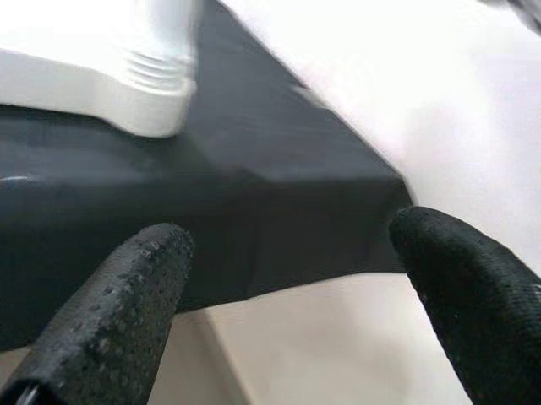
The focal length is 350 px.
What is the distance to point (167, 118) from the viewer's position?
242mm

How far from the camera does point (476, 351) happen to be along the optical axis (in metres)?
0.068

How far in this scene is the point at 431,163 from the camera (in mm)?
420

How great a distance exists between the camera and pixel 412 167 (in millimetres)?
438

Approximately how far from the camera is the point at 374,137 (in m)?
0.477

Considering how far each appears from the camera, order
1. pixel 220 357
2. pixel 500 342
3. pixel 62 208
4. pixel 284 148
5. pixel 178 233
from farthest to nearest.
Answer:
1. pixel 220 357
2. pixel 284 148
3. pixel 62 208
4. pixel 178 233
5. pixel 500 342

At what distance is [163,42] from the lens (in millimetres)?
212

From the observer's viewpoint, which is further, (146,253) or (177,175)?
(177,175)

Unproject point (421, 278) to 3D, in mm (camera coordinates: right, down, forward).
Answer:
(38, 19, 86)

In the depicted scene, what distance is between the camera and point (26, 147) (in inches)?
7.86

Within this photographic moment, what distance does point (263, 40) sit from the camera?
0.630m

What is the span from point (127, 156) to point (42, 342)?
0.625ft

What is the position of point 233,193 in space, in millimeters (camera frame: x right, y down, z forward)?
(-29, -6, 268)

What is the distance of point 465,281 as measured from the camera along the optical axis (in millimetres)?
71

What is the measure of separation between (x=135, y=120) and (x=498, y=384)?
23.4cm

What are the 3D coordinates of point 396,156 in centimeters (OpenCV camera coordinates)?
(16.4, -5.9, 45.4)

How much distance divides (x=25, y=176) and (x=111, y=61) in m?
0.085

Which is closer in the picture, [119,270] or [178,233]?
[119,270]

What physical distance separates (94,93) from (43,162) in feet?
0.185

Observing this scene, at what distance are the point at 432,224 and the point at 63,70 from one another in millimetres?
224

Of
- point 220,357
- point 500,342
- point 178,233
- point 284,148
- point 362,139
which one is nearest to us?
point 500,342
